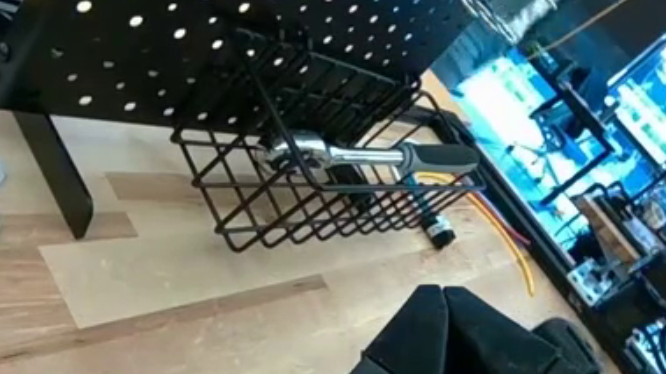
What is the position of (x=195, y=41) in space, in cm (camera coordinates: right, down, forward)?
(-7.5, -8.1, 32.9)

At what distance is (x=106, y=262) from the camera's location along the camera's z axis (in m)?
0.306

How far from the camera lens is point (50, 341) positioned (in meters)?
0.257

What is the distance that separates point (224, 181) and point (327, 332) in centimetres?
13.3

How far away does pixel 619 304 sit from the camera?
744 mm

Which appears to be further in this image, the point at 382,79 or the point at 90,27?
the point at 382,79

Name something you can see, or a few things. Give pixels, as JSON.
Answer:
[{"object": "silver wrench", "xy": [347, 160]}]

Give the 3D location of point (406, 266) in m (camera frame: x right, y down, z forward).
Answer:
(0.070, 0.074, 0.528)

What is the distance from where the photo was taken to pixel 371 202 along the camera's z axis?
49.2 centimetres

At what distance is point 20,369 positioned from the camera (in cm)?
24.0

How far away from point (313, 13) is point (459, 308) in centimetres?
30.2

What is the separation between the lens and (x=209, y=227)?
1.252 ft

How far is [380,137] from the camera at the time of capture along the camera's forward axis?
27.20 inches

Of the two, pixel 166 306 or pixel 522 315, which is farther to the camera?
pixel 522 315

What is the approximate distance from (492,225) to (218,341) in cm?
55.5

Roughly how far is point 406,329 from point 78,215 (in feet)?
0.862

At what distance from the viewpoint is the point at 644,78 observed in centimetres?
371.5

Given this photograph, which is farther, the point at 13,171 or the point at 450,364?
the point at 13,171
